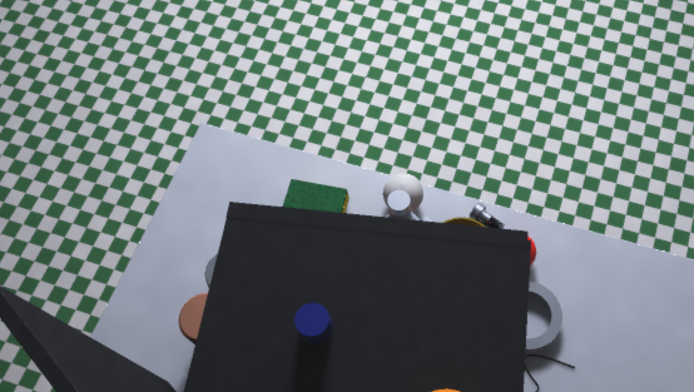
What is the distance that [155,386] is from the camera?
36.45 inches

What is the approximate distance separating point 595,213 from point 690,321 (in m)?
1.032

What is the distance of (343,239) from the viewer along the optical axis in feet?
2.055

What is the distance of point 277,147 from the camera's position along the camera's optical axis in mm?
1220

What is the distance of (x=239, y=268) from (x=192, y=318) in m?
0.387

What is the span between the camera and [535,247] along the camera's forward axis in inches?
40.99

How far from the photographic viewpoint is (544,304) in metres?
1.035

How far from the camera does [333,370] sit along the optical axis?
1.881 ft

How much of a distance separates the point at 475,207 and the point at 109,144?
1.545 meters

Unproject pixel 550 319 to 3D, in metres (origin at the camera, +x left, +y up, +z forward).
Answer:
(-0.312, -0.190, 1.014)

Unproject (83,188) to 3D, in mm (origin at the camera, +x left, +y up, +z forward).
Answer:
(820, 20, 2221)

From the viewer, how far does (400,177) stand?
3.598 ft

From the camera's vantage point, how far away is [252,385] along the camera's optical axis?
0.575 meters
